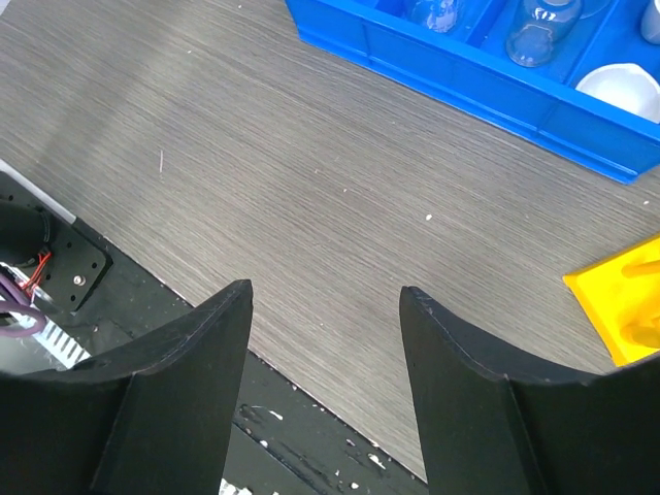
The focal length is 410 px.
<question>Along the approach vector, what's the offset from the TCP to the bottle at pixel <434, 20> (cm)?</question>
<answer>29.6 centimeters.</answer>
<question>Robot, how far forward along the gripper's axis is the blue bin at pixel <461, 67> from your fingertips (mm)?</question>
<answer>Approx. 220 millimeters.</answer>
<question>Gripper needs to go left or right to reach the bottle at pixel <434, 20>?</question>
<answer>For the bottle at pixel <434, 20>, it's right.</answer>
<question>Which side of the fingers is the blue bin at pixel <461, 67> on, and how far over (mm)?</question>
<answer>I'd say 101 millimeters right.</answer>
